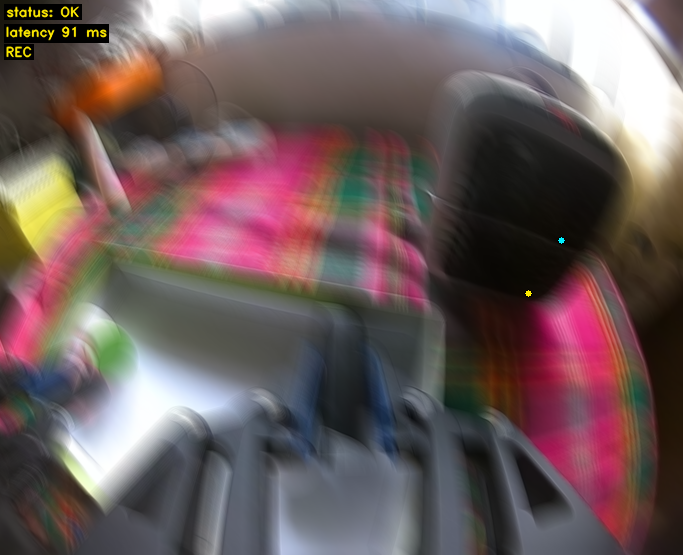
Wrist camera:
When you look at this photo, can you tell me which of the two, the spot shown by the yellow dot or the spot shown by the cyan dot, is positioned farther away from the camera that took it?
spot shown by the yellow dot
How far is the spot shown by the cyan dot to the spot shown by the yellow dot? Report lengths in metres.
0.044
